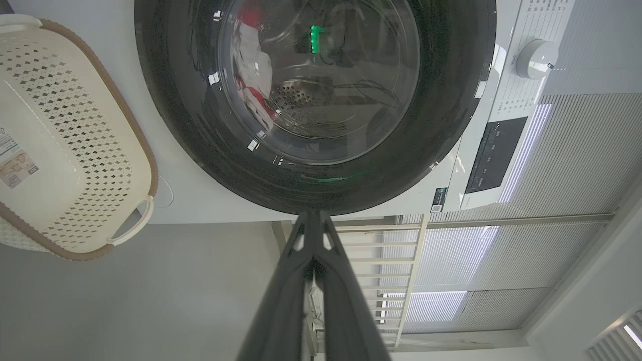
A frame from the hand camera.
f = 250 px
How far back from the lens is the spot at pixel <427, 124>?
The spot at pixel <427, 124> sits about 35.8 cm away.
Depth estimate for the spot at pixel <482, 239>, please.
Maybe 155.6 cm.
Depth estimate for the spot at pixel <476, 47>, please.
29.1 cm, roughly.
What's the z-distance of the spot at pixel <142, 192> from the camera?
Depth: 41.1 cm.
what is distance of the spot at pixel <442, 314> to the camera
209.9 cm or so.
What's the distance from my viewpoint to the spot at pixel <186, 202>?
49.2 cm.
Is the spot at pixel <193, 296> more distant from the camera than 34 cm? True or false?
true
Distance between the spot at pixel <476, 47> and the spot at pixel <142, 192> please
Looks like 54.6 cm.
